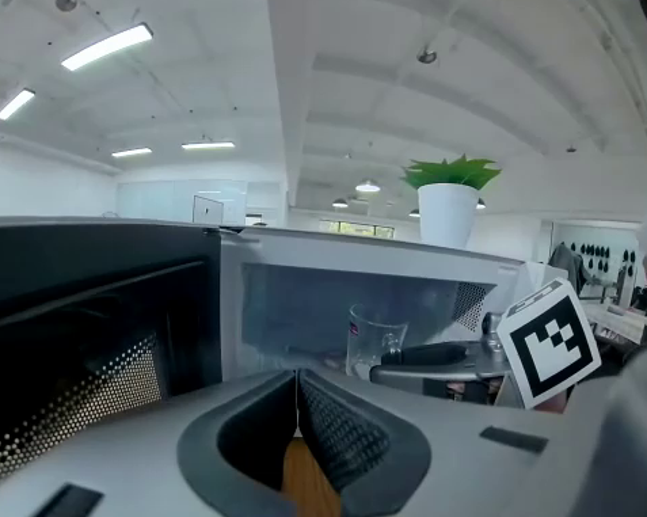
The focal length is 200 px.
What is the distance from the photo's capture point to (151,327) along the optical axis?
0.085 m

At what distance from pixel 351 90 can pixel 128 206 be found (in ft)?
21.041

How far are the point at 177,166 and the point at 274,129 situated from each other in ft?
9.627

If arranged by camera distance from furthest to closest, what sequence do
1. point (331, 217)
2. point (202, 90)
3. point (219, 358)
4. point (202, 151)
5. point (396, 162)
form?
point (331, 217), point (396, 162), point (202, 151), point (202, 90), point (219, 358)

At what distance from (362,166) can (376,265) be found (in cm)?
696.9

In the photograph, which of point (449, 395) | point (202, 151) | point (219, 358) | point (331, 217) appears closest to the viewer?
point (449, 395)

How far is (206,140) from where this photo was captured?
15.543 ft

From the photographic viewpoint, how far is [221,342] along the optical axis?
6.61 inches

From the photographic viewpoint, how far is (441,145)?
190.07 inches

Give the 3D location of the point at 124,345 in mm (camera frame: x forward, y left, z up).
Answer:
(67, 95, -41)

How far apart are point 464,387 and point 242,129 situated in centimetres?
615.9

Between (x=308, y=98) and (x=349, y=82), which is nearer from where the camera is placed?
(x=349, y=82)

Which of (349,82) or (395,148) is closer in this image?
(349,82)

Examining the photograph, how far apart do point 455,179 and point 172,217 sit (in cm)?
638.3

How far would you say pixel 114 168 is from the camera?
13.162 feet

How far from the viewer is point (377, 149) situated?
17.693ft

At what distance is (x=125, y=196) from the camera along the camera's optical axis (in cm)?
424.8

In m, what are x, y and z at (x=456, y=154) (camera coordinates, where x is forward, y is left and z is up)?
(4.971, -3.695, 2.870)

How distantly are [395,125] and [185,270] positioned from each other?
5.553 meters

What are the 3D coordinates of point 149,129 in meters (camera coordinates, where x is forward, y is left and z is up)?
(3.973, 4.609, 3.674)

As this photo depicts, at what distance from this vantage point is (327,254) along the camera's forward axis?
176 mm

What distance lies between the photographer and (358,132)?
4.713 metres

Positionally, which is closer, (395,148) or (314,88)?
(314,88)
